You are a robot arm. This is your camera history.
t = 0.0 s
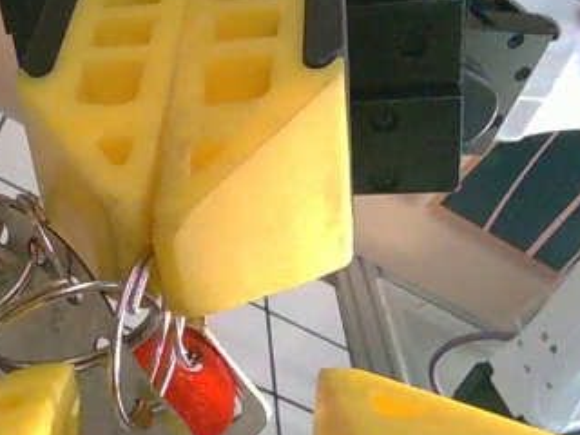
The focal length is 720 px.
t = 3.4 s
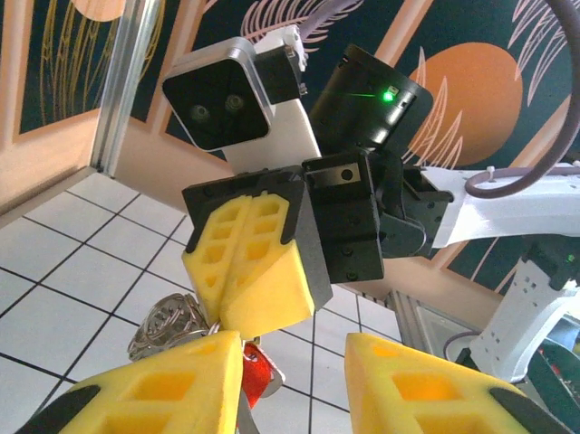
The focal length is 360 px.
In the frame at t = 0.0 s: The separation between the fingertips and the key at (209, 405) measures 1.4 cm.
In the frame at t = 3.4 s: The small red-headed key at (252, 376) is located 5.4 cm from the end effector's fingertips.
